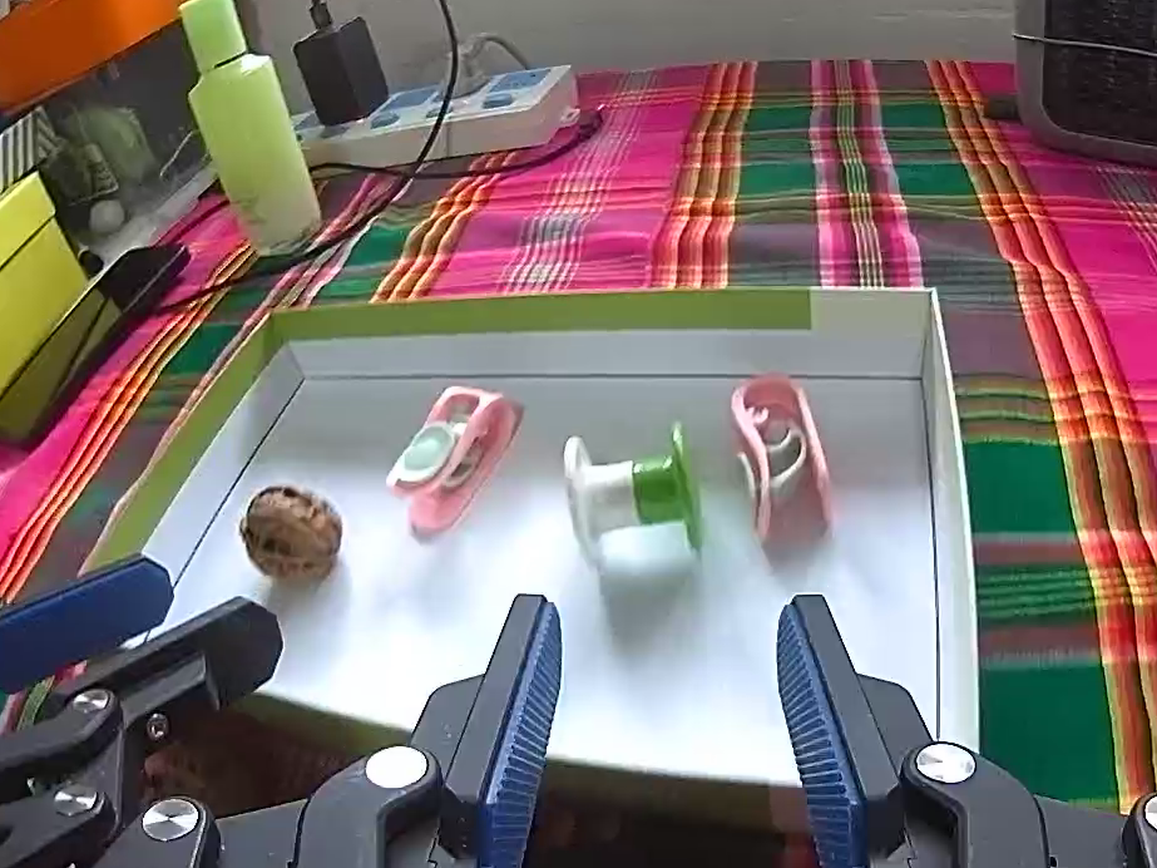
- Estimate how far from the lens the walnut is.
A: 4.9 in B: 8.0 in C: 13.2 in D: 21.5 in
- B
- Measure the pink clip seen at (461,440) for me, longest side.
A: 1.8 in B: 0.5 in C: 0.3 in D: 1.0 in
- A
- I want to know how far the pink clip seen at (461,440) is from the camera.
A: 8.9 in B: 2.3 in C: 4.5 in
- A
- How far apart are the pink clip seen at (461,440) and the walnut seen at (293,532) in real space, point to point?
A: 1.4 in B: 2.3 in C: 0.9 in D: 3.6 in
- B
